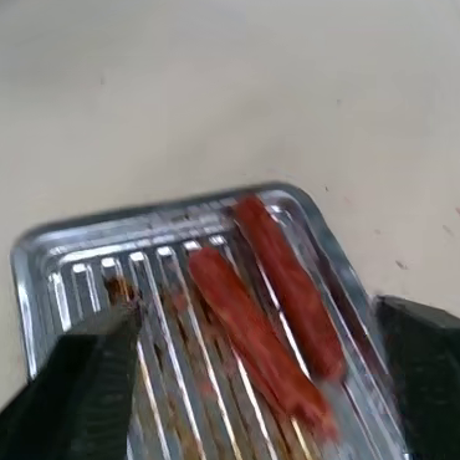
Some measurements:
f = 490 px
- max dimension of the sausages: 8.7 cm
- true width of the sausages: 1.6 cm
